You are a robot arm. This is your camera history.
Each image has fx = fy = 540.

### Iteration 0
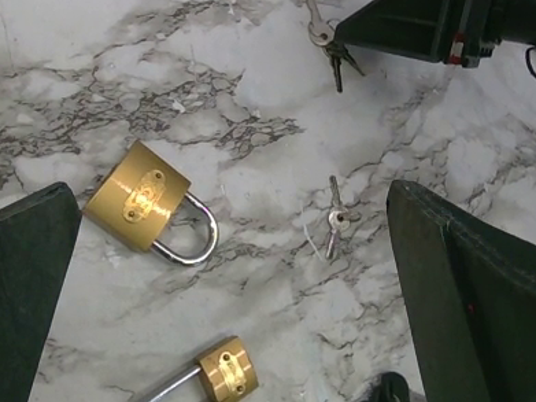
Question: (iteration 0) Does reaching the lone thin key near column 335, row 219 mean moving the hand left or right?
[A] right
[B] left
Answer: A


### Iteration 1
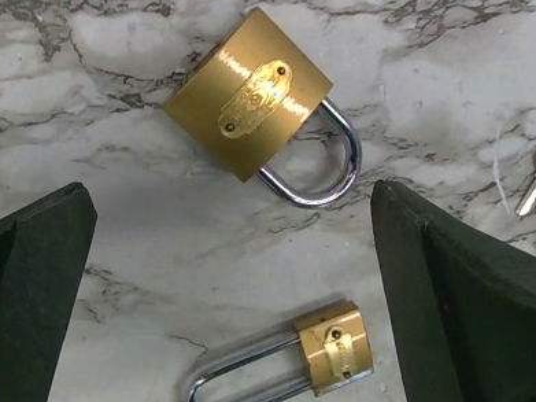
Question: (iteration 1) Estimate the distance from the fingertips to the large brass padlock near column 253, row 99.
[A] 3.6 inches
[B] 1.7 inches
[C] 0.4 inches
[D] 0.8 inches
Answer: B

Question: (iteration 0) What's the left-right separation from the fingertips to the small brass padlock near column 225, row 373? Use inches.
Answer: Left 0.4 inches

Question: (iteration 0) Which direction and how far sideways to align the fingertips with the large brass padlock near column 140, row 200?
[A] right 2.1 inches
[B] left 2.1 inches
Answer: B

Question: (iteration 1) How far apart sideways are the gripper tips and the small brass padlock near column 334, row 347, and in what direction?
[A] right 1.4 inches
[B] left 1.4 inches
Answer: A

